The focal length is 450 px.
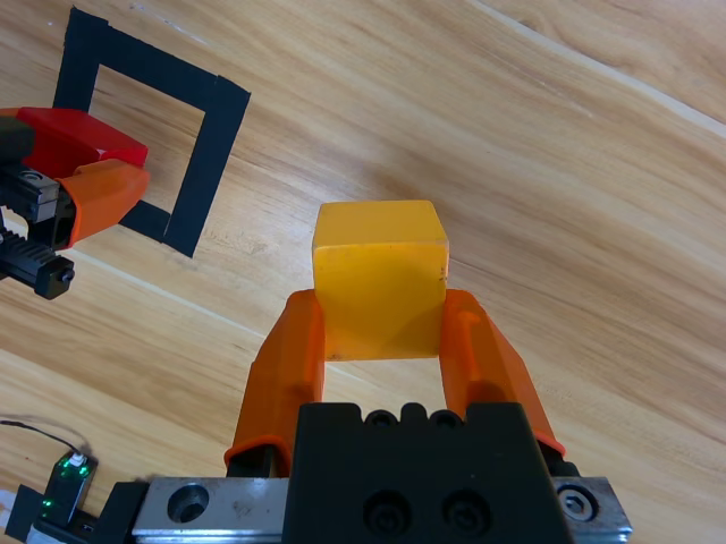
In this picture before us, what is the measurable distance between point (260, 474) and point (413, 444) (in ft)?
0.105

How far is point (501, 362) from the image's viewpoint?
4.20 inches

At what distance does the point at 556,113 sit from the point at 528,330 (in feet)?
0.403

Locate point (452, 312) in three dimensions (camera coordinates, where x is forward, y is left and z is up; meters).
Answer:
(0.128, -0.026, -0.009)

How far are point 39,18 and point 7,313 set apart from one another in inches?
7.13

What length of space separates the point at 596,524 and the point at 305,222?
0.211 metres

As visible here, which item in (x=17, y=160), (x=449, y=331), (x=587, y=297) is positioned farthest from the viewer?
(x=587, y=297)

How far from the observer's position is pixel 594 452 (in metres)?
0.291

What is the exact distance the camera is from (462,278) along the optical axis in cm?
26.1

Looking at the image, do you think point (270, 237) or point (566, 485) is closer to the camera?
point (566, 485)

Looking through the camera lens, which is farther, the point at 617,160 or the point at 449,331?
the point at 617,160

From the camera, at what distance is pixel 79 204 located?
173mm

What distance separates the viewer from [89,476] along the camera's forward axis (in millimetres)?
315

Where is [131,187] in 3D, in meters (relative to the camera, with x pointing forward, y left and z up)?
(0.206, 0.108, 0.044)

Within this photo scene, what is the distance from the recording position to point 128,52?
236mm

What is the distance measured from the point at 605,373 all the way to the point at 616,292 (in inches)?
2.08

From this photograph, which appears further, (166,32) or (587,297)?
(587,297)

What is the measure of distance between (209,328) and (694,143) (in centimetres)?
29.4

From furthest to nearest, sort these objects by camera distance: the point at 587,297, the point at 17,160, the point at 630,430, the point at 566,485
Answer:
the point at 630,430 → the point at 587,297 → the point at 17,160 → the point at 566,485

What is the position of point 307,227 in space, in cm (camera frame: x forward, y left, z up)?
(25.8, 3.2, 3.1)

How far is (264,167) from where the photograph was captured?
0.249 metres

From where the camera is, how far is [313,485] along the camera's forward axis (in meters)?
0.068

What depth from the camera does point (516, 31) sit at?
8.64 inches
